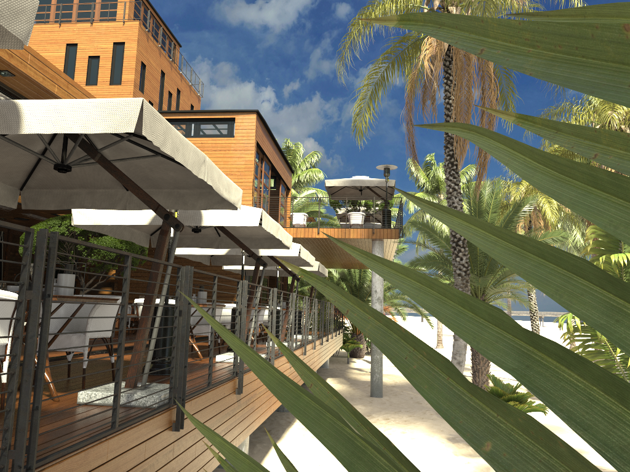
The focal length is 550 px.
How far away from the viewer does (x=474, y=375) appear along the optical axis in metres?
14.5

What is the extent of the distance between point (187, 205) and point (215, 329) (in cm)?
540

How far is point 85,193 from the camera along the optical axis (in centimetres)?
565

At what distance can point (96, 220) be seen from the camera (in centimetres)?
663

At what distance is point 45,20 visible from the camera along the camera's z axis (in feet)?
92.8

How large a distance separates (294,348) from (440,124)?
979 centimetres

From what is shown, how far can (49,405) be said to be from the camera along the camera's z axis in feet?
12.2

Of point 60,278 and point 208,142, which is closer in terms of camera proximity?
point 60,278

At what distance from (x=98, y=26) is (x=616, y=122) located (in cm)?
2499

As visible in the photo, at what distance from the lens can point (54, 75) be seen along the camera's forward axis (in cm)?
601

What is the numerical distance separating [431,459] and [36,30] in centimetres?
2884

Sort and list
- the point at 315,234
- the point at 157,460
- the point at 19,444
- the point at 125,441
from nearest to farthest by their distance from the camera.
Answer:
the point at 19,444, the point at 125,441, the point at 157,460, the point at 315,234

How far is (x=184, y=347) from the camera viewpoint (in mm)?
3872

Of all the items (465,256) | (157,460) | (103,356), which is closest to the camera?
(157,460)

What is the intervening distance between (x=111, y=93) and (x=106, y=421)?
2682 cm

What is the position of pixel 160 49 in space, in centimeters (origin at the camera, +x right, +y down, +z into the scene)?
(-866, -987, 3055)

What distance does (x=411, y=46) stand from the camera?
15664 millimetres

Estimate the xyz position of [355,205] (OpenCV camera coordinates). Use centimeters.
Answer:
(172, -85, 2326)

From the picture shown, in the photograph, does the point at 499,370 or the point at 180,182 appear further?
the point at 499,370

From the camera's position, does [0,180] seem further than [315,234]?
No

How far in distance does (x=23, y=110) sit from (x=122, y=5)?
2986 centimetres

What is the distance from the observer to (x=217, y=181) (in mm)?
4592

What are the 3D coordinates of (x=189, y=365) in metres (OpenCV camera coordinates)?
(-1.51, 1.69, 6.57)
